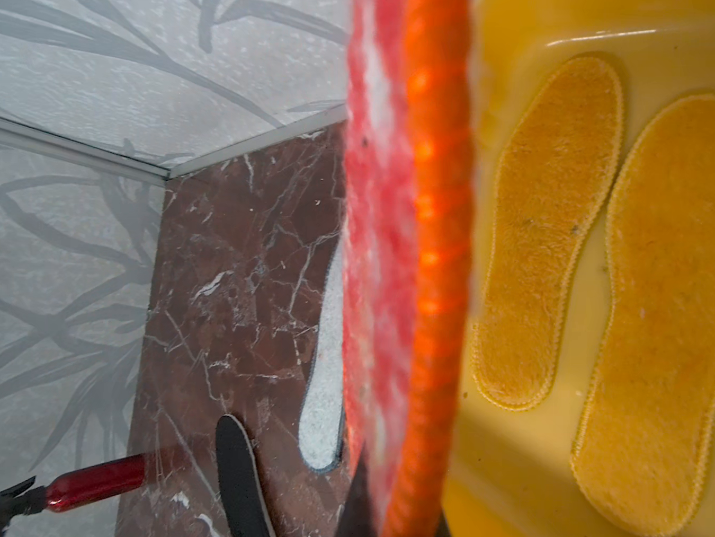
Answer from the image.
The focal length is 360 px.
The yellow insole at pixel (561, 155) is roughly 63 millimetres across.
